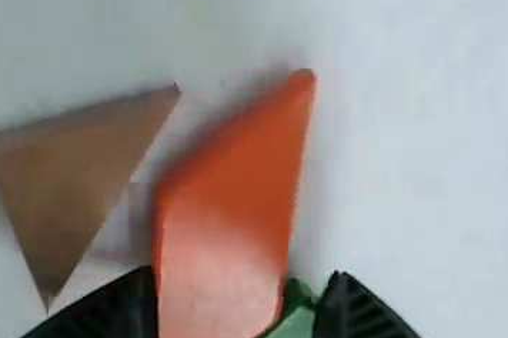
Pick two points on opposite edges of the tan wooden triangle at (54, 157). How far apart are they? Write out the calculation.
Physical size ~ 2.3 cm
Endpoints: (7, 126), (119, 200)
Size in pixels = sqrt((119 - 7)**2 + (200 - 126)**2) = 134 px
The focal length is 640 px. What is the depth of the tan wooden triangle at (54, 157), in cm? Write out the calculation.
Depth = focal length * physical size / size in pixels = 640 * 2.3 / 134 = 11.0 cm
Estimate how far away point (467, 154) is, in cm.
12.3
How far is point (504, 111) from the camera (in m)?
0.12
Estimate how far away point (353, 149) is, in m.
0.12
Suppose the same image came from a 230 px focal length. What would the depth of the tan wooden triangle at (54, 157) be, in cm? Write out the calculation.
Depth = focal length * physical size / size in pixels = 230 * 2.3 / 134 = 3.9 cm
